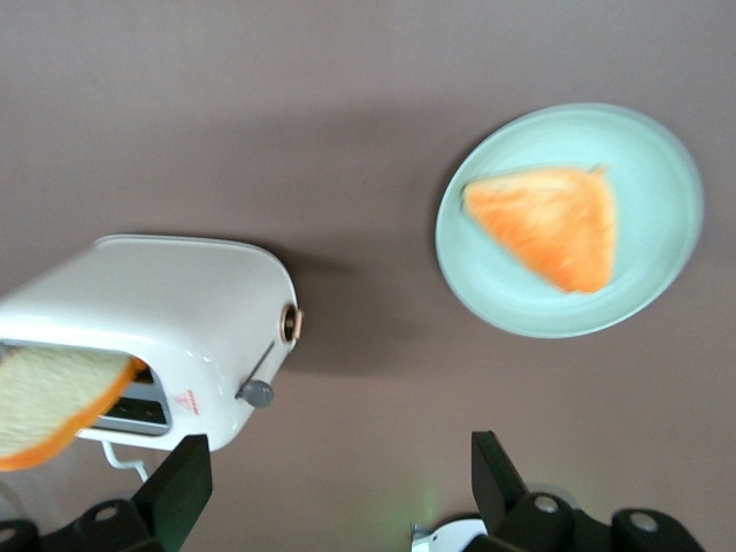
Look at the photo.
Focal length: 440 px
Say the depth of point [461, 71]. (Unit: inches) Approximately 13.4 inches.
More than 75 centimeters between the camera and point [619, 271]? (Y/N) N.
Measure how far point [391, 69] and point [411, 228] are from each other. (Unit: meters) Somewhere around 0.135 meters.
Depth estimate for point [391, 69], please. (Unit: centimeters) Roughly 35.0 centimeters.
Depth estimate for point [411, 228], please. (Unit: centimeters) It's about 40.8 centimeters away.
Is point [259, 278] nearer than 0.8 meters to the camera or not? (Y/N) Y.
